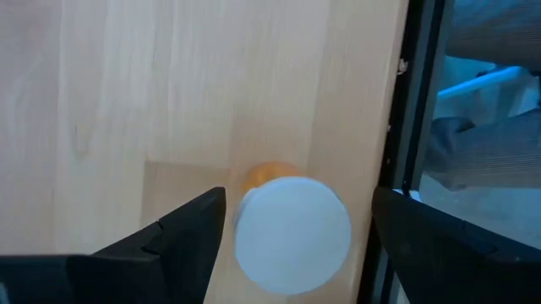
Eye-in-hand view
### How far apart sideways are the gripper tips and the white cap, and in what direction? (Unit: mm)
3 millimeters left

